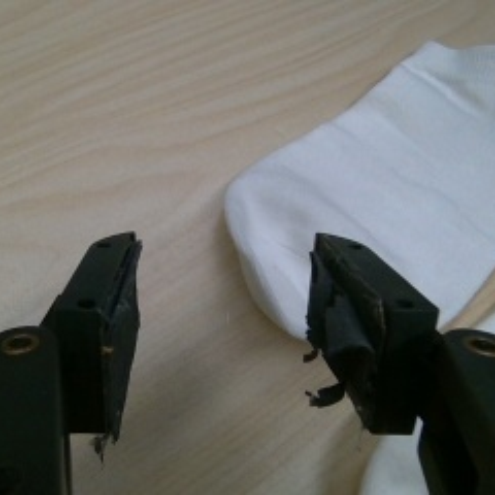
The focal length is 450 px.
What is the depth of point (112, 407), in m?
0.078
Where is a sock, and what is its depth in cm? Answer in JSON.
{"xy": [432, 172], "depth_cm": 17.6}
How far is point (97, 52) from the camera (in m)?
0.190
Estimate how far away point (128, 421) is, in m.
0.122
